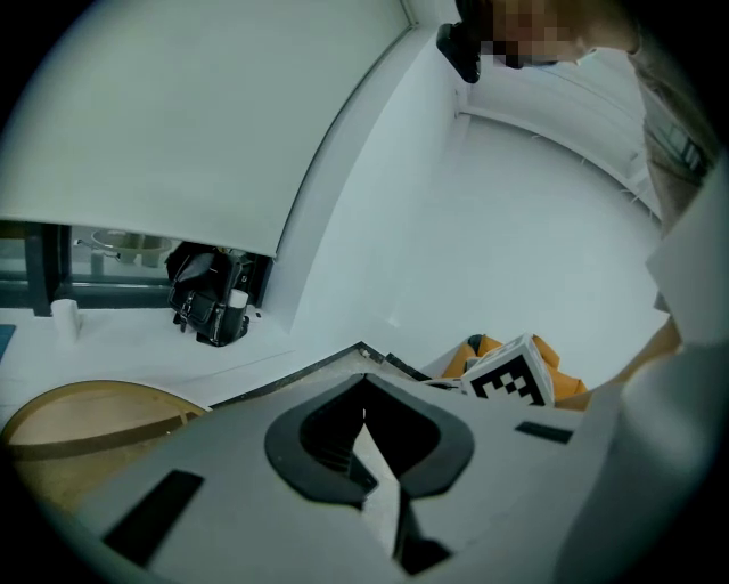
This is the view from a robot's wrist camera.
The image puts pixel <279, 358> at a depth of 719 millimetres.
Pixel <385, 163> sits 710 millimetres from the camera.
Pixel <260, 204> sits 540 millimetres from the camera.
In camera coordinates, pixel <394, 186> has a depth of 869 millimetres.
The Euclidean distance from pixel <279, 358> to pixel <394, 186> measures 1067 millimetres.
Ranking pixel <226, 376> and pixel <476, 256> by depth, the farther comes out as pixel <476, 256>.
Measured point to point, pixel <260, 204> and pixel <476, 256> are 1478 millimetres apart.
